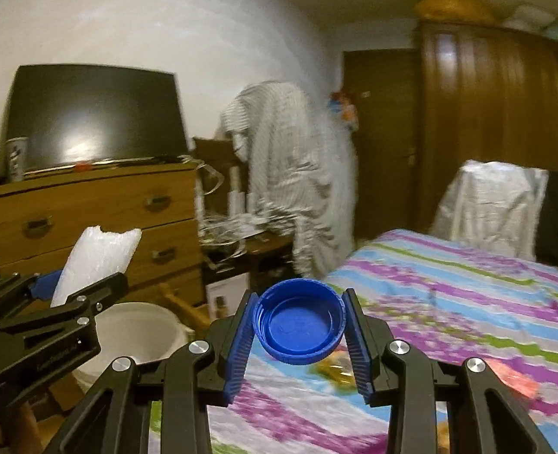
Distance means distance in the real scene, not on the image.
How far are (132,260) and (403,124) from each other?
8.289 ft

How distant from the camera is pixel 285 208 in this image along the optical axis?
1446mm

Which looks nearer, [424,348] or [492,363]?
[492,363]

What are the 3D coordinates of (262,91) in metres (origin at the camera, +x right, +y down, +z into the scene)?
(-0.108, -0.820, 1.469)

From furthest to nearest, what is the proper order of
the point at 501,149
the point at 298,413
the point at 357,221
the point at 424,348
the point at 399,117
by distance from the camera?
1. the point at 357,221
2. the point at 399,117
3. the point at 501,149
4. the point at 424,348
5. the point at 298,413

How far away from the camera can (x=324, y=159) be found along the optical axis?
1764 millimetres

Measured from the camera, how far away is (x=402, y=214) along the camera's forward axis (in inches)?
96.91

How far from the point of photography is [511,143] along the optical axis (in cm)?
134.1

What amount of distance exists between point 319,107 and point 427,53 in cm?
106.6

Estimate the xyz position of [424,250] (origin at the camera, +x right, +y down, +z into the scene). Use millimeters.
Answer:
(585, 93, 959)

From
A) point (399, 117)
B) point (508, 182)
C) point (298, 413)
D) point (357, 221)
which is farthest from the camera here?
point (357, 221)

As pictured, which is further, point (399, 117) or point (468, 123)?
point (399, 117)

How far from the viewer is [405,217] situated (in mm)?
2450

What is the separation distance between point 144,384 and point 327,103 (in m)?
2.783

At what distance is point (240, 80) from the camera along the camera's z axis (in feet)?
5.036

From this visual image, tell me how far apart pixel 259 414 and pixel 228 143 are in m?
1.449

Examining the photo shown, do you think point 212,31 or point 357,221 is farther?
point 357,221

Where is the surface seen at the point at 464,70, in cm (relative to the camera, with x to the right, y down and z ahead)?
(142.2, -124.1, 143.3)

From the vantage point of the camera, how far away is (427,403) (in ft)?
0.156

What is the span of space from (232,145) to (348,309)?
5.098 ft

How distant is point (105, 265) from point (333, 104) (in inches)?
105.89

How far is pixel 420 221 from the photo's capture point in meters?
1.914

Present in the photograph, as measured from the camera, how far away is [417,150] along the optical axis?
2.250 meters
